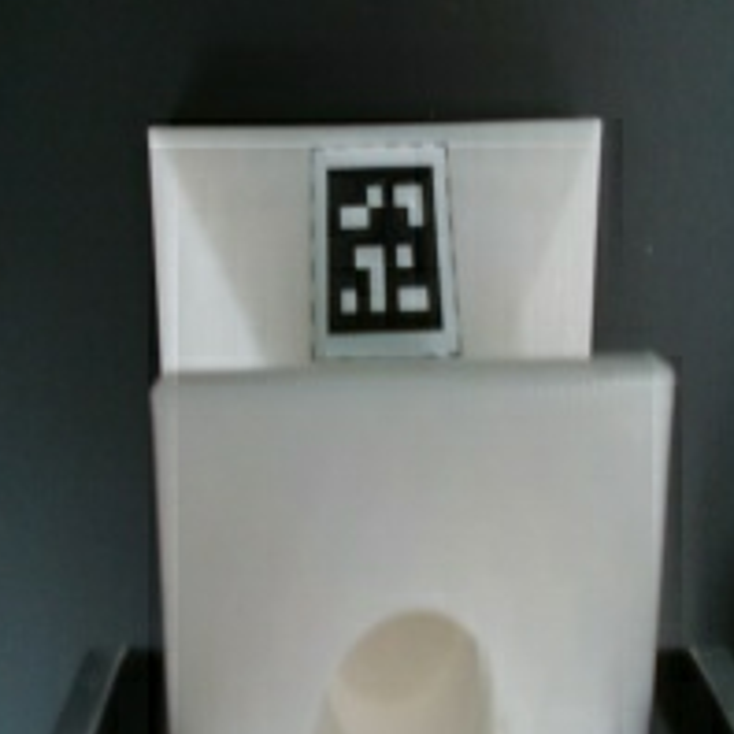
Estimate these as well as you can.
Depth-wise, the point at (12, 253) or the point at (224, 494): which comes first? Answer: point at (224, 494)
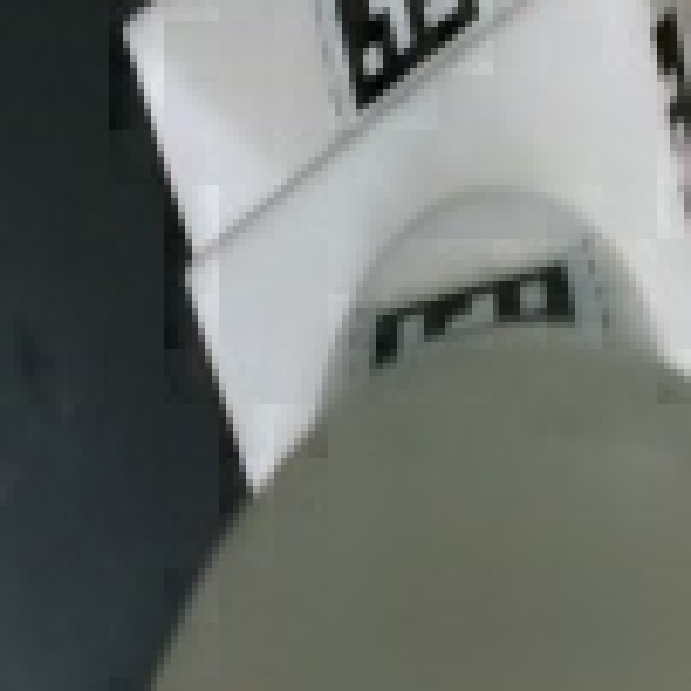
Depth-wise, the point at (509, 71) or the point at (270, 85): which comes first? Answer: point at (509, 71)
